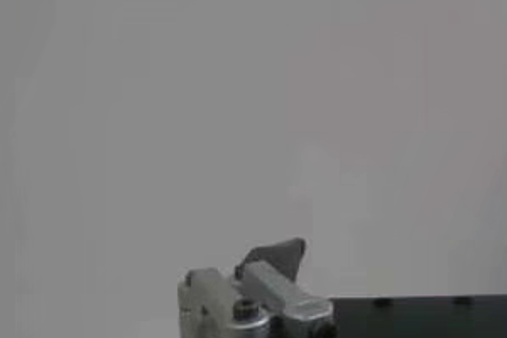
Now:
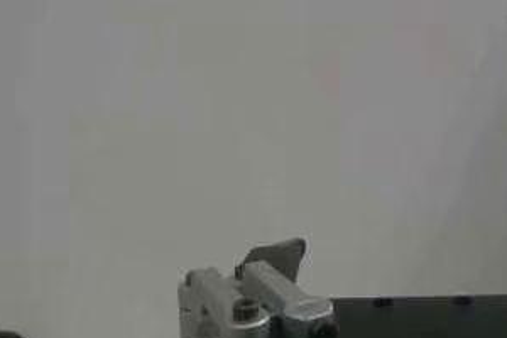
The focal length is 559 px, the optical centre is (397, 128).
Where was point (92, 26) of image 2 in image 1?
[152, 60]
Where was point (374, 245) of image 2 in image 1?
[428, 284]
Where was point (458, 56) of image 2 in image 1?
out of view
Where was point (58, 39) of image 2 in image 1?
[120, 74]
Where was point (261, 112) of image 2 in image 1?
[315, 146]
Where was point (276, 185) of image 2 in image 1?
[329, 220]
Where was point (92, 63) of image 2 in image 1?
[151, 97]
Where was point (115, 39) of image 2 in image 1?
[175, 73]
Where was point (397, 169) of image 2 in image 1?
[453, 205]
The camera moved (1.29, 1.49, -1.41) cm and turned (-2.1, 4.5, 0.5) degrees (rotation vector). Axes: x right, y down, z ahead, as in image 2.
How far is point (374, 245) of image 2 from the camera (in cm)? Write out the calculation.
Same point in image 1: (428, 284)
Lens distortion: small
Without the rotation = (428, 284) rotated by (2.1, -4.5, -0.5) degrees = (385, 262)
Disparity in y = 262 - 245 = 17 px
Pixels from centre = 262 - 128 = 134 px
Depth = (focal length * move down - pixels from centre * move ahead) / disparity = (559 * 1.49 - 134 * (-1.41)) / 17 = (832.91 - (-188.94)) / 17 = 1021.85 / 17 = 60.1 cm
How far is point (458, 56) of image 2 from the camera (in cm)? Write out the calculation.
Same point in image 1: out of view, so can't triangulate
Depth by eye: about 64.6 cm
